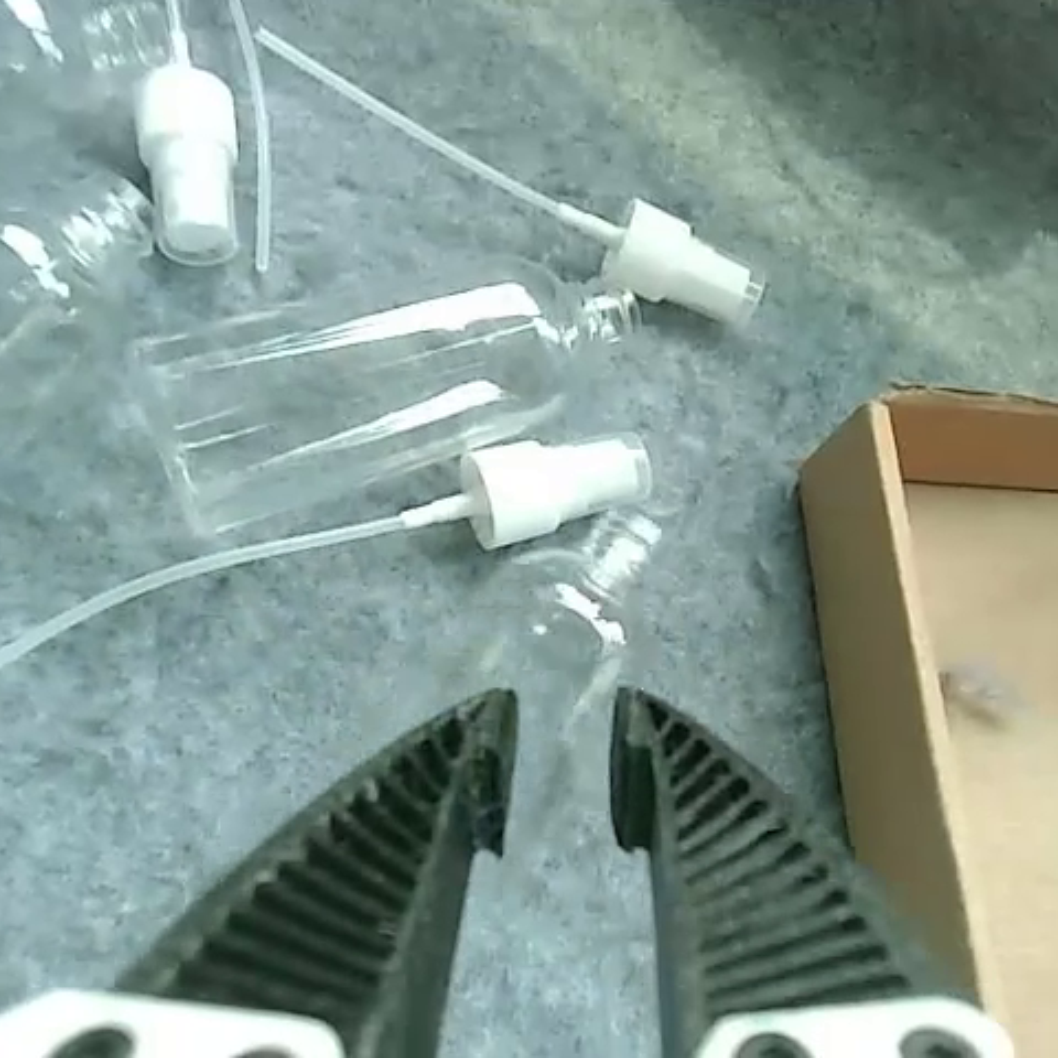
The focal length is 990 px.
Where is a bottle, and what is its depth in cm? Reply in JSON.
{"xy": [281, 408], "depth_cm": 23.2}
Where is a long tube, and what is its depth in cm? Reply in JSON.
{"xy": [272, 42], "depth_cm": 26.9}
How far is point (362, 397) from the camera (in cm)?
23.9
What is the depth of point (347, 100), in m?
0.269
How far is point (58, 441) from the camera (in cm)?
21.5
